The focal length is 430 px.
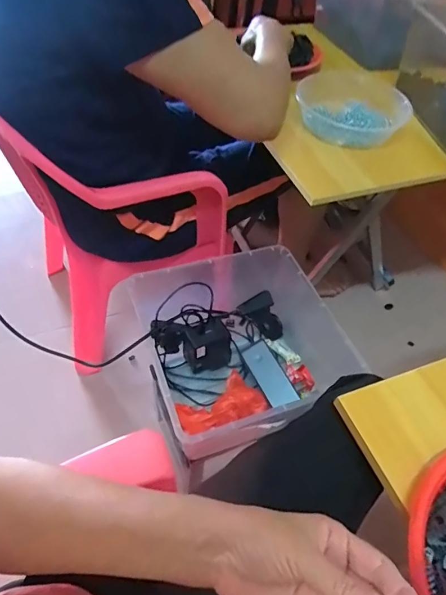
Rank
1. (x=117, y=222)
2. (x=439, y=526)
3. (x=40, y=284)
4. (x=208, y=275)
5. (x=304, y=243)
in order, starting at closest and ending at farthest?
(x=439, y=526)
(x=117, y=222)
(x=208, y=275)
(x=304, y=243)
(x=40, y=284)

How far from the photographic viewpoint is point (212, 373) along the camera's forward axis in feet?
2.585

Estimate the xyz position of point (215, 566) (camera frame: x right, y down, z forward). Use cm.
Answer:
(-0.5, 18.0, 29.4)

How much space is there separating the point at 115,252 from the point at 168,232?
0.338 ft

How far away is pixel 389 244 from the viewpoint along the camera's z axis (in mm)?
1408

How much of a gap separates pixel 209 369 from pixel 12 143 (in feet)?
1.559

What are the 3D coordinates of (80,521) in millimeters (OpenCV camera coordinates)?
(-102, 159, 313)

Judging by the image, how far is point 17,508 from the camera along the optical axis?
314 millimetres

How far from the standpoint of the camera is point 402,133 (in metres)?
0.711

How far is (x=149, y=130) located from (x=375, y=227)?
0.630 metres

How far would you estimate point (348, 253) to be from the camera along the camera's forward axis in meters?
1.343

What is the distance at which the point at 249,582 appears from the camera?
28.9 cm

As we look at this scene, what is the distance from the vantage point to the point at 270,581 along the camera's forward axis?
0.948ft

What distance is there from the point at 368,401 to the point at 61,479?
0.304m

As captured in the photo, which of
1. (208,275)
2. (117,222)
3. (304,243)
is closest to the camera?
(117,222)

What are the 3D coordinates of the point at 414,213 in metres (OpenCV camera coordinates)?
(0.584, -0.257, 1.323)

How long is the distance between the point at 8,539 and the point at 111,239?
1.668 feet

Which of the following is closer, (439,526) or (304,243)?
(439,526)

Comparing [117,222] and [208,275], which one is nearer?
[117,222]

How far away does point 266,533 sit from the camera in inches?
11.50

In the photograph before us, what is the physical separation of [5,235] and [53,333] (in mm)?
417

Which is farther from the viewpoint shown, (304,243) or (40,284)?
(40,284)

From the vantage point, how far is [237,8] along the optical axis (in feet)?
7.574
